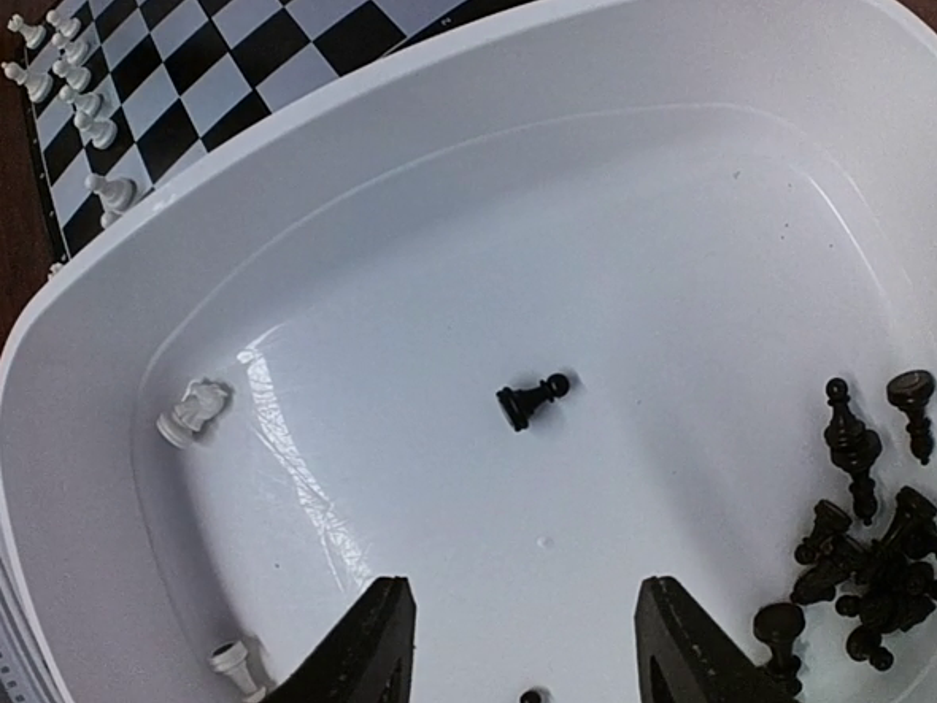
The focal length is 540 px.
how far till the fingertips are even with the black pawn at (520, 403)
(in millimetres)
89

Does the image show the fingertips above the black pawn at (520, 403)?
no

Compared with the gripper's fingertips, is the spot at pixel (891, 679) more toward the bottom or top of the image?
bottom

